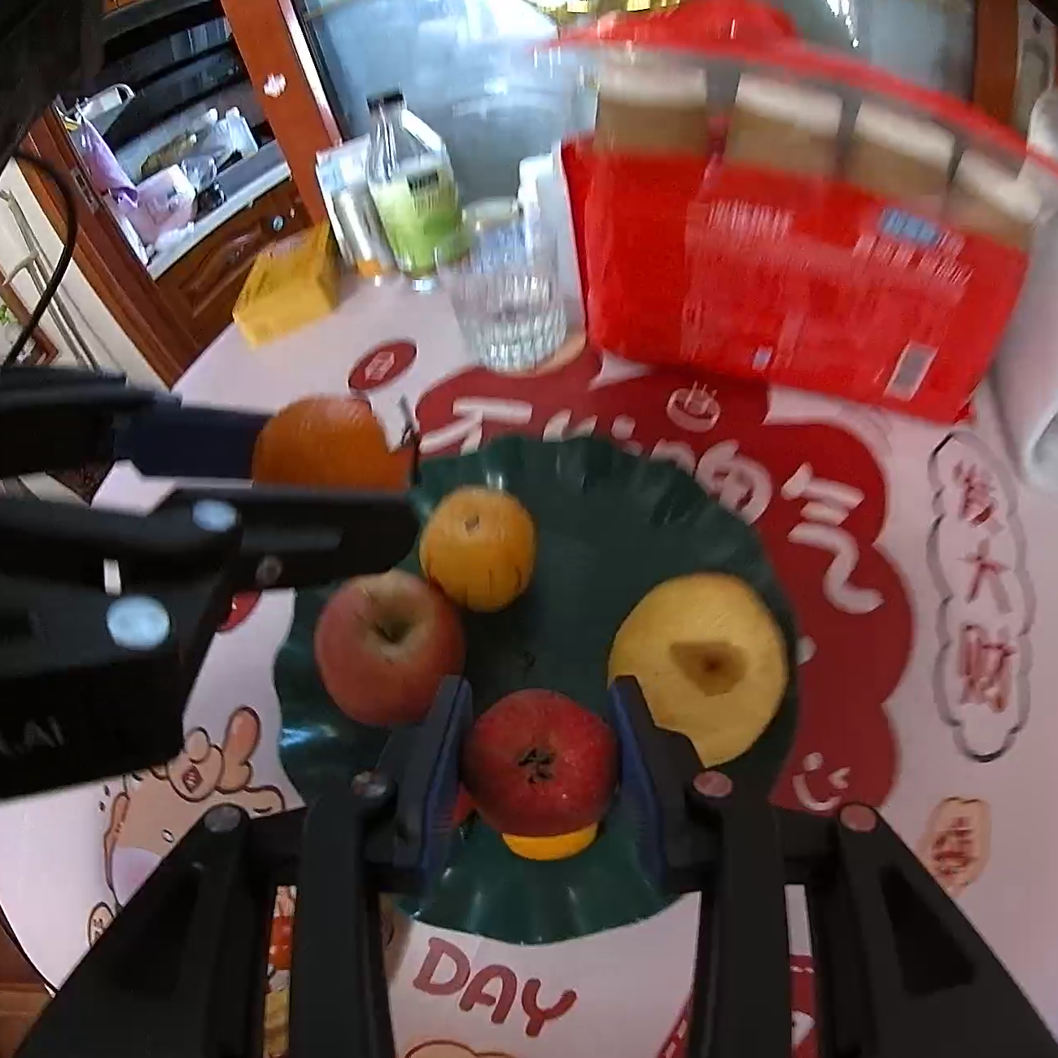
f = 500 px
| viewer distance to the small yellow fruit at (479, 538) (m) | 0.201 |
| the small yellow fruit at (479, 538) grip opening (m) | 0.050 |
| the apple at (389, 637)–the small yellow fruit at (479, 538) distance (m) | 0.054 |
